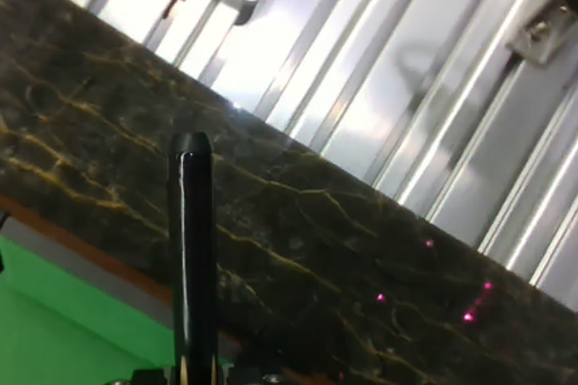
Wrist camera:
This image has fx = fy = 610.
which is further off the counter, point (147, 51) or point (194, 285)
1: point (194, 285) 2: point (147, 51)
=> 1
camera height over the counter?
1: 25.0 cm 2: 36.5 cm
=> 2
